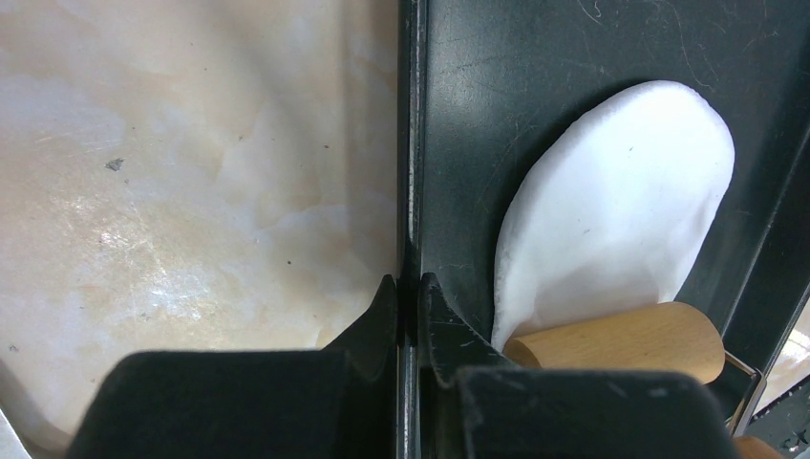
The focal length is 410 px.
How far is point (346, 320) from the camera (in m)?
0.16
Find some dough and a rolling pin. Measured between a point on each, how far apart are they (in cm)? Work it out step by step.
Dough: pixel (608, 219), depth ≈ 16.7 cm
Rolling pin: pixel (662, 337), depth ≈ 18.3 cm
Gap across the image ≈ 6.1 cm
Depth gap = 18.3 − 16.7 = 1.6 cm
Total distance = √(gap across the image² + depth gap²) = √(6.1² + 1.6²) = 6.3 cm
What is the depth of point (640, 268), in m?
0.19
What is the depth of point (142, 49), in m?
0.10
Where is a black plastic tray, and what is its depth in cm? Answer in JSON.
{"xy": [524, 61], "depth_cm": 13.8}
